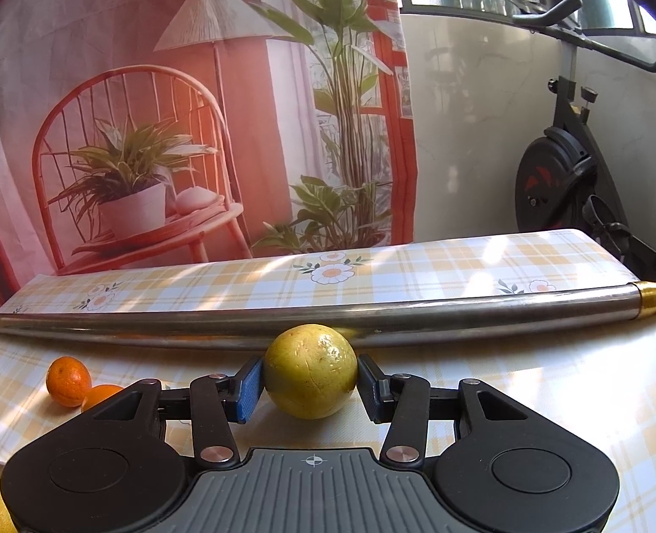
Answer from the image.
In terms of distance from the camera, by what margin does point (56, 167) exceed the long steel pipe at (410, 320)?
about 221 mm

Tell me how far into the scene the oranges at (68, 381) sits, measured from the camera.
about 152 mm

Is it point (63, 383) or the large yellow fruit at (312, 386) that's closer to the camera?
the large yellow fruit at (312, 386)

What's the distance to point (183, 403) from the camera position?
about 82 mm

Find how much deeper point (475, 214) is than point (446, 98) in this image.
about 210 mm

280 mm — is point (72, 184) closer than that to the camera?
no

